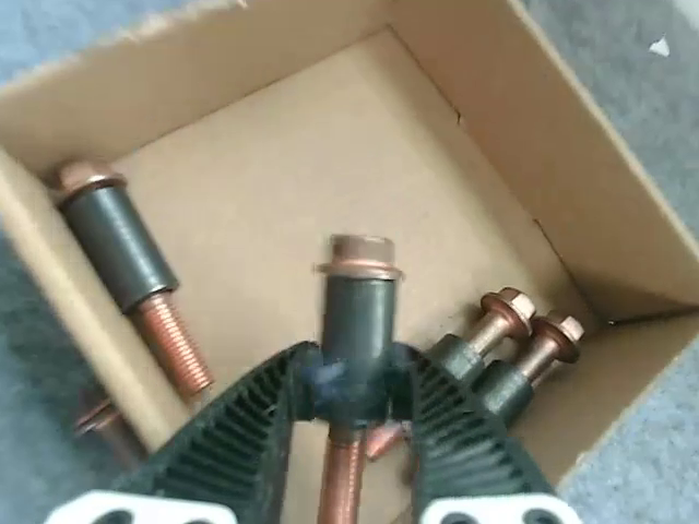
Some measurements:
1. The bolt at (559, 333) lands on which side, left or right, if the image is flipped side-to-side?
Left.
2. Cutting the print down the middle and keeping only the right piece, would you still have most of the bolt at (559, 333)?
Yes.
